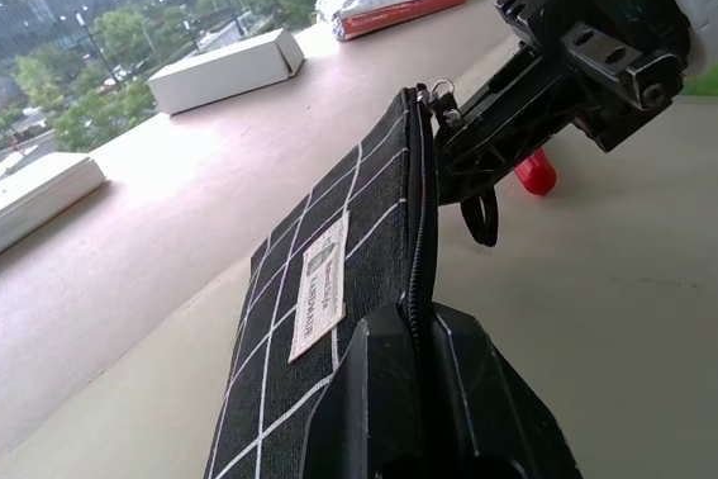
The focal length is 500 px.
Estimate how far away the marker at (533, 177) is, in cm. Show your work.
Real size ≈ 1.5 cm
Edge pixels: (523, 187), (550, 164)
Apparent size = √((550 − 523)² + (187 − 164)²) = 35 px
Depth = focal length × real size ÷ apparent size = 500 × 1.5 ÷ 35 = 21.4 cm
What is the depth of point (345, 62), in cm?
47.6
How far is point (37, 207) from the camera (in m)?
0.388
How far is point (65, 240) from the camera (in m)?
0.351
